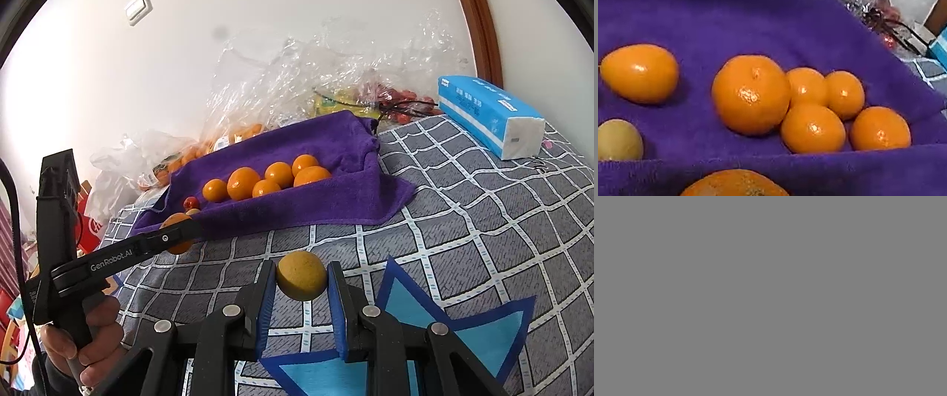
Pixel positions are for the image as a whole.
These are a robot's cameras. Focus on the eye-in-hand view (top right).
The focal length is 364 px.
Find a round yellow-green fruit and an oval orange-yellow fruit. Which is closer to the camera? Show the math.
Round yellow-green fruit: at (617, 140), depth ≈ 14.8 cm
Oval orange-yellow fruit: at (639, 72), depth ≈ 18.3 cm
Depths: 14.8 < 18.3
Closer: round yellow-green fruit
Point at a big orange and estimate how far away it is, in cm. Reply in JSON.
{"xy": [750, 94], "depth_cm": 18.7}
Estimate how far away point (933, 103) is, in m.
0.25
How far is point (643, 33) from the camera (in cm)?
25.0
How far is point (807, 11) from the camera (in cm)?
33.4
